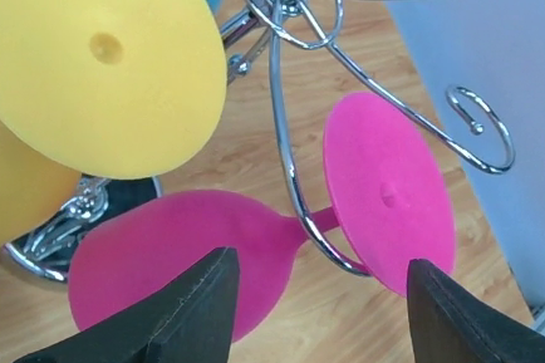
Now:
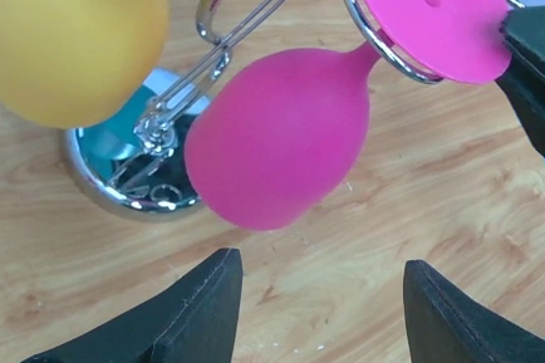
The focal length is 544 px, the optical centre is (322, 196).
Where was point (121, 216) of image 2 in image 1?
[42, 288]
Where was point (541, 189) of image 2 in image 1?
[475, 232]
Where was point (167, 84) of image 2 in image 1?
hidden
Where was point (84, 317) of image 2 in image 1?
out of view
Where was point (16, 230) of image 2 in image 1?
out of view
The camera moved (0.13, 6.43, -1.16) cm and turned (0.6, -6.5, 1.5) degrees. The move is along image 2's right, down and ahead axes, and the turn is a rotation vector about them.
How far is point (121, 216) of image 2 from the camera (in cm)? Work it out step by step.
In image 1: (42, 288)
Lens distortion: small
With the camera's turn undone = (42, 288) rotated by (-0.6, 6.5, -1.5) degrees = (118, 295)
Shift in y = 295 - 216 = 79 px
Pixels from centre = 295 - 196 = 99 px
Depth = (focal length * move down - pixels from centre * move ahead) / shift = (544 * 6.43 - 99 * (-1.16)) / 79 = (3497.92 - (-114.84)) / 79 = 3612.76 / 79 = 45.7 cm
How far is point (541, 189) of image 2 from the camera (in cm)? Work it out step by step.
In image 1: (475, 232)
Lens distortion: small
With the camera's turn undone = (475, 232) rotated by (-0.6, 6.5, -1.5) degrees = (545, 234)
Shift in y = 234 - 189 = 45 px
Pixels from centre = 234 - 196 = 38 px
Depth = (focal length * move down - pixels from centre * move ahead) / shift = (544 * 6.43 - 38 * (-1.16)) / 45 = (3497.92 - (-44.08)) / 45 = 3542 / 45 = 78.7 cm
